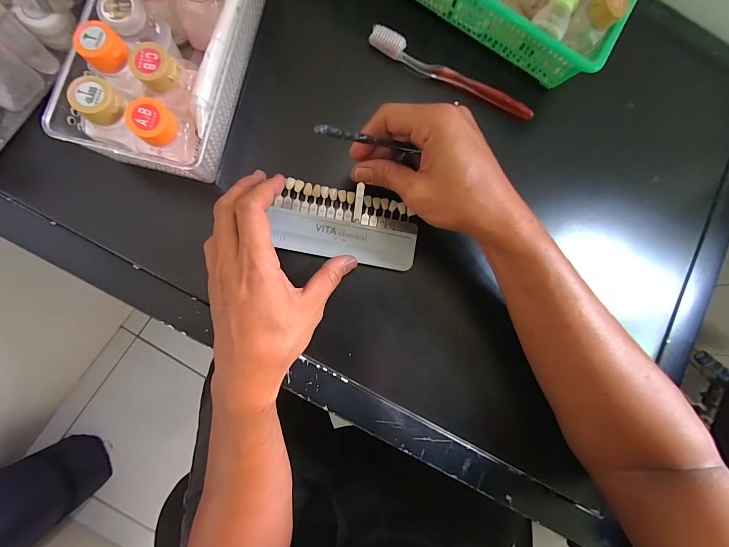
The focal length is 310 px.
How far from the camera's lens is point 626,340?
9.81 inches

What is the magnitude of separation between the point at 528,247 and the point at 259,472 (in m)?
0.292

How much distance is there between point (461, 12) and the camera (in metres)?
0.325

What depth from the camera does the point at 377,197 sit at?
310mm

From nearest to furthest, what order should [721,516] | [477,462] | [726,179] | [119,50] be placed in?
1. [721,516]
2. [119,50]
3. [477,462]
4. [726,179]

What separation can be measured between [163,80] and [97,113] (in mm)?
51

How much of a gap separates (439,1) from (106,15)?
300 millimetres

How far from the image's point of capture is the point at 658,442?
227 mm

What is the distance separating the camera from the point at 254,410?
24.3cm

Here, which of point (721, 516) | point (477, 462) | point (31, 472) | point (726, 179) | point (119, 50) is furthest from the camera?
point (31, 472)

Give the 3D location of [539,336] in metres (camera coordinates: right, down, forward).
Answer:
(0.145, 0.052, 0.261)

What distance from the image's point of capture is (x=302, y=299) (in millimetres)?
258

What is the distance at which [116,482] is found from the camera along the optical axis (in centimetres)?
88.5

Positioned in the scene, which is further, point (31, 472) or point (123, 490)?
point (123, 490)

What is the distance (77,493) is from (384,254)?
42.04 inches

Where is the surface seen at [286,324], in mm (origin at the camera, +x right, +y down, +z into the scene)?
(-60, 39, 242)

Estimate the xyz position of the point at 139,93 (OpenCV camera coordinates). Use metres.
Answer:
(-0.181, -0.145, 0.254)

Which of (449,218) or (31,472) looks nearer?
(449,218)

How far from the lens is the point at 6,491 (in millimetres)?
632

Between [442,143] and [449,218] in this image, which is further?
[449,218]

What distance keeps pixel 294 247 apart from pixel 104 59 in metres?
0.192

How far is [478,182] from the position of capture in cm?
22.8

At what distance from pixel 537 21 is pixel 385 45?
0.144 meters
